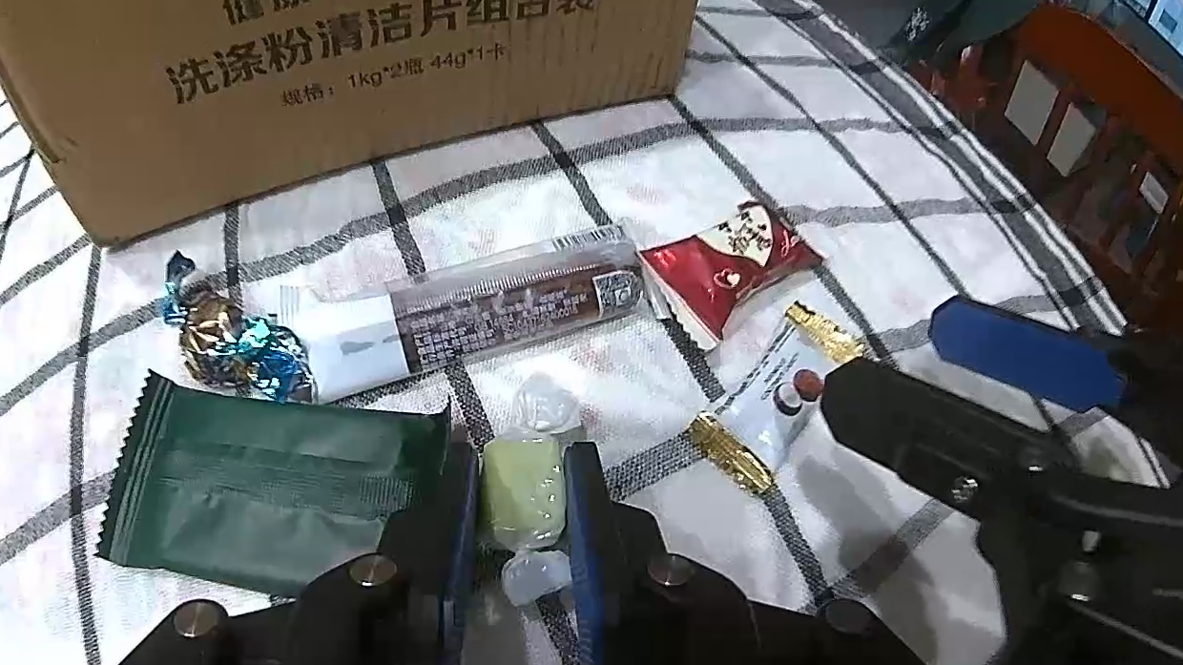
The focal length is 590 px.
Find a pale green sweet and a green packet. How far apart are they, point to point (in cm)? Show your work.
Pale green sweet: at (524, 474), depth ≈ 12.7 cm
Green packet: at (264, 496), depth ≈ 12.2 cm
Offset in the image plane ≈ 6.0 cm
Depth offset = 12.7 - 12.2 = 0.5 cm
Straight-line distance = √(offset in the image plane² + depth offset²) = √(6.0² + 0.5²) = 6.0 cm
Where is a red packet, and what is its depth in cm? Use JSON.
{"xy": [725, 263], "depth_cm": 15.4}
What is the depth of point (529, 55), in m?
0.18
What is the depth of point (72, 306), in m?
0.16
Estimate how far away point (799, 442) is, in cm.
14.3
